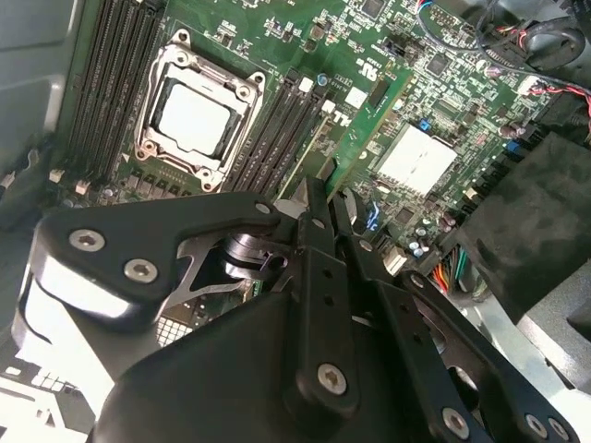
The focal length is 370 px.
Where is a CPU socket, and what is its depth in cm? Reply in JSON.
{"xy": [199, 110], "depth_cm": 25.9}
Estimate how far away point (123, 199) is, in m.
0.305
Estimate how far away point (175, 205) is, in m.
0.098
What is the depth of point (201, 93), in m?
0.254
